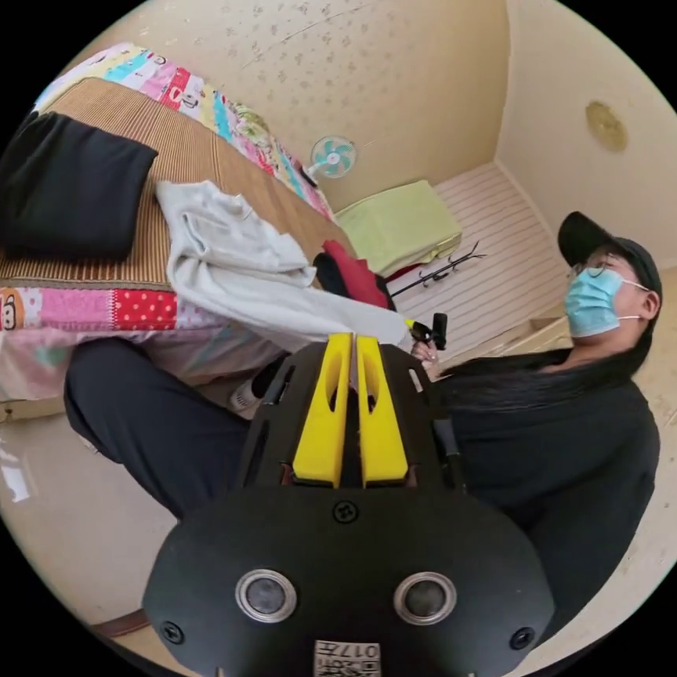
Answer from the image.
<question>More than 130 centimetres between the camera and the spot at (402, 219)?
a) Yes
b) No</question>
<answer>a</answer>
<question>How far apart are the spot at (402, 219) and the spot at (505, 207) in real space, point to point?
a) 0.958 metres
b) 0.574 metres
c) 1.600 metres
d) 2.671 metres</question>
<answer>c</answer>
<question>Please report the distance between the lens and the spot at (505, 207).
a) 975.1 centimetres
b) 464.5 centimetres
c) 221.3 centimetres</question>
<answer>c</answer>
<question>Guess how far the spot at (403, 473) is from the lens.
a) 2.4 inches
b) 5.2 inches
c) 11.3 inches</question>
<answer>a</answer>
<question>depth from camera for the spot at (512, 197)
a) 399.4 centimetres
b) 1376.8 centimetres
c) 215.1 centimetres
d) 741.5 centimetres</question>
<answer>c</answer>
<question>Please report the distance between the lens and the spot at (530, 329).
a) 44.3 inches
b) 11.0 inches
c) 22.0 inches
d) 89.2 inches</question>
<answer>d</answer>
